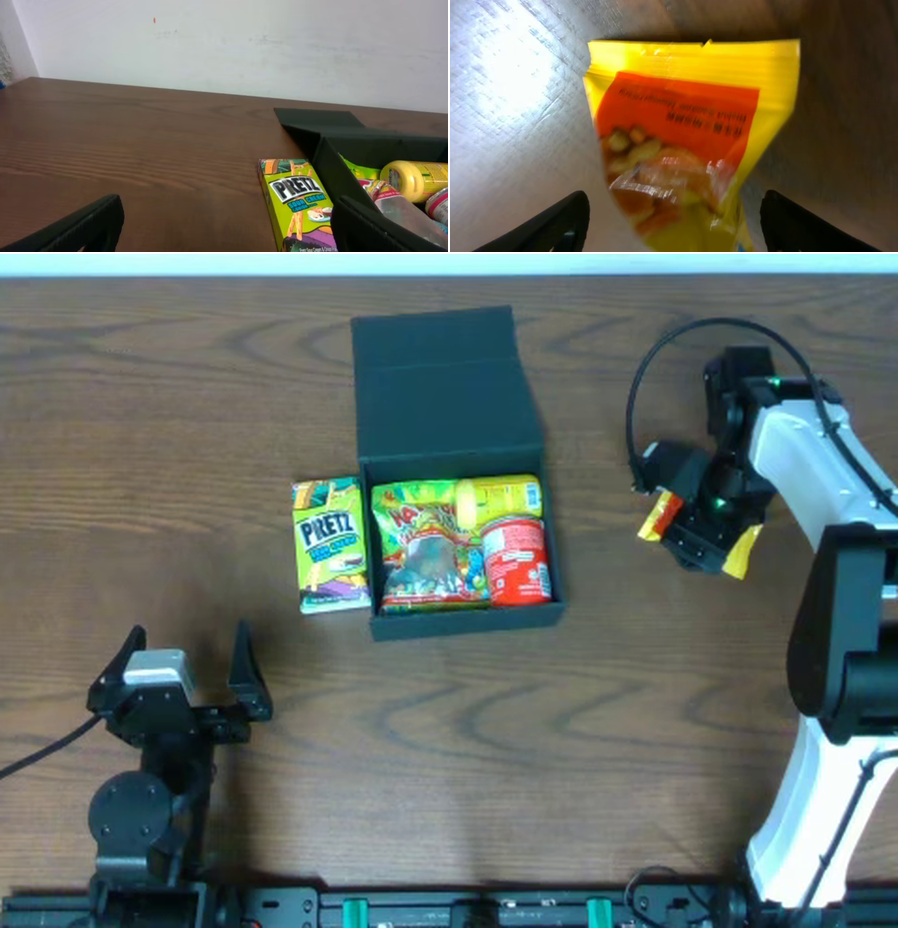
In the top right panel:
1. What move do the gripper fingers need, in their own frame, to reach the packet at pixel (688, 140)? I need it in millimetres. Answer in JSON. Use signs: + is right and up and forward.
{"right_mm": 4, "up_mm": 45, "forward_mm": -23}
